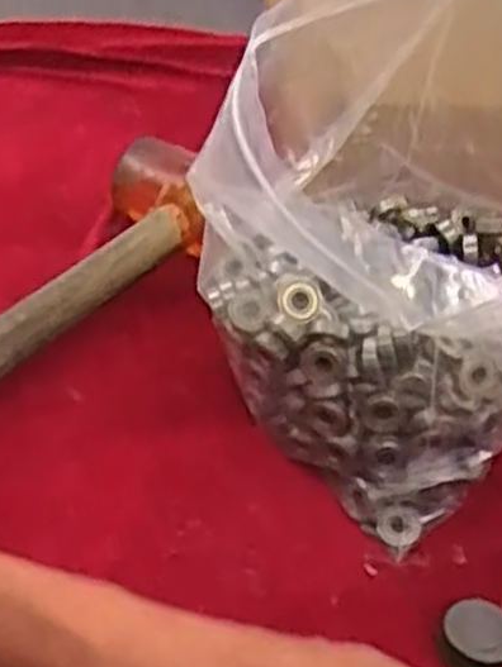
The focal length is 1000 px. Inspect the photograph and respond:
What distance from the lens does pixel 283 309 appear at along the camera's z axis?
0.467 meters

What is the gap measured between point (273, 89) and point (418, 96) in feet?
0.309

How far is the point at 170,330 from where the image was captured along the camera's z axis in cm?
56.5

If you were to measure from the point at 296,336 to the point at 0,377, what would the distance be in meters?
0.161

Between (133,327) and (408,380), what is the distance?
0.562 feet

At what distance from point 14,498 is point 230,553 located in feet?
0.363

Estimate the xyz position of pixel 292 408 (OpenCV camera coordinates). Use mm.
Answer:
(19, 37, 482)

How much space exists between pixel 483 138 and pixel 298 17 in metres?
0.153

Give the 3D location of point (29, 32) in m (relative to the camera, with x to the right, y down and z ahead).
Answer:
(-0.178, -0.240, 0.808)

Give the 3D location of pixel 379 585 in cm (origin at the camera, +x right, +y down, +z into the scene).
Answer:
(6.1, 12.1, 47.3)

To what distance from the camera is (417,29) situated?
473mm

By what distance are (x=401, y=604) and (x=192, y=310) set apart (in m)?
0.208

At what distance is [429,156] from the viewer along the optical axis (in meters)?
0.529

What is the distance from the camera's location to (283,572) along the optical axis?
47.7cm

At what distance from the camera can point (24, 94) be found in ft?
2.467

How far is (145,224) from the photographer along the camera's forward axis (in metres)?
0.587

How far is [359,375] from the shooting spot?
1.526ft

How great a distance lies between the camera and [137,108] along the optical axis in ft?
2.573
